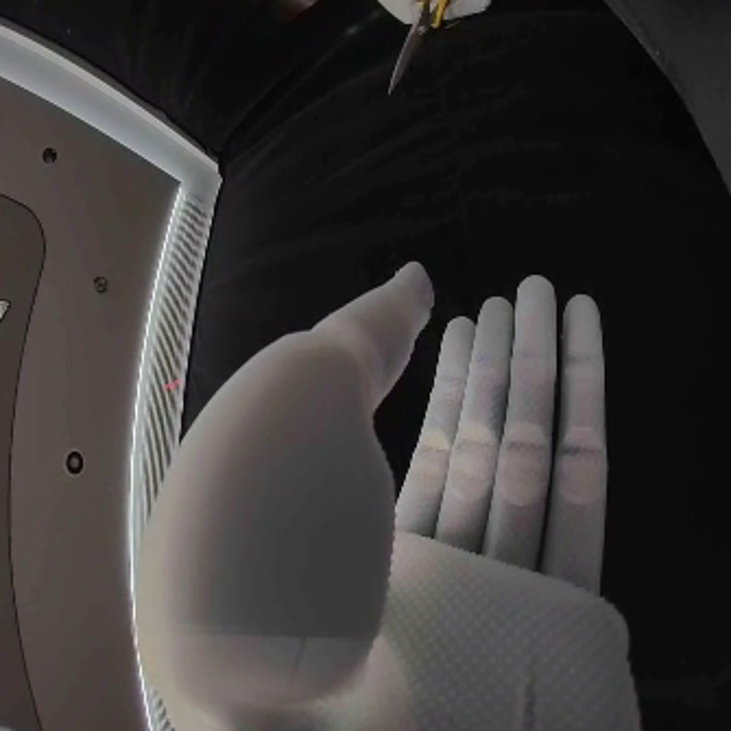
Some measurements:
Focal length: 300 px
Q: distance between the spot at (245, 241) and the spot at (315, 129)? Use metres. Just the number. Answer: 0.427
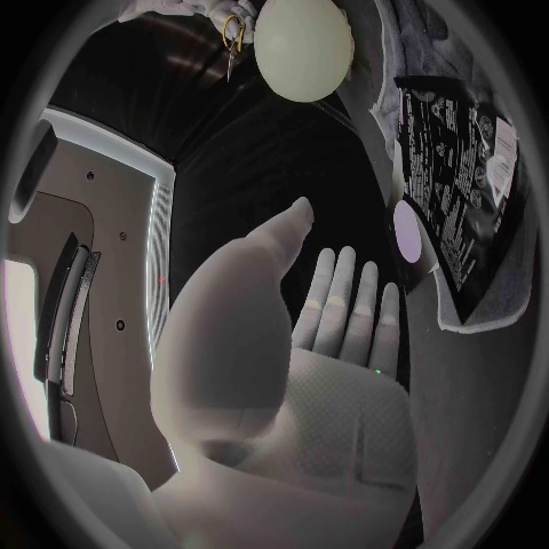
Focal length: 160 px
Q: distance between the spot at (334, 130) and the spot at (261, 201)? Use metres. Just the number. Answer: 0.485
